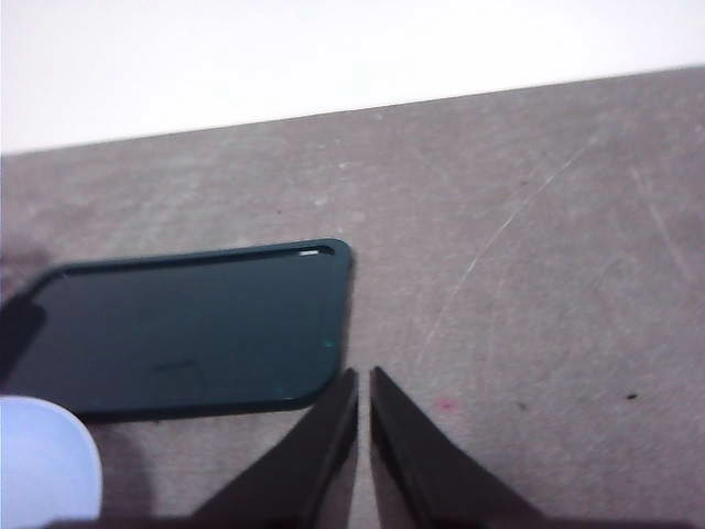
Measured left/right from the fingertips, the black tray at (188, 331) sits 4.6 inches left.
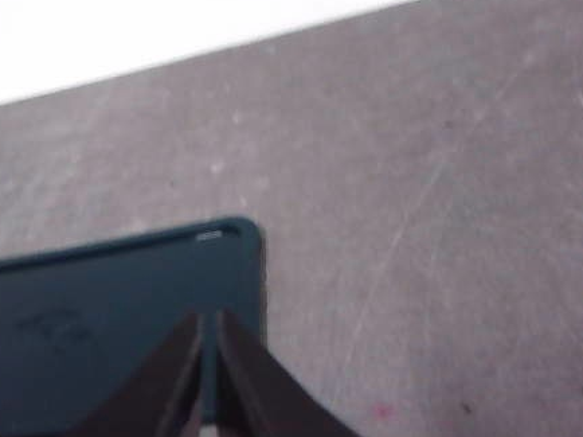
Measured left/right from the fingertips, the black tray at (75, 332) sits 3.3 inches left.
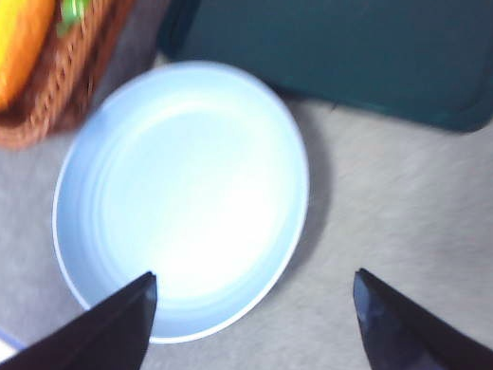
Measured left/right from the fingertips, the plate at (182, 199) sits 2.2 inches left.
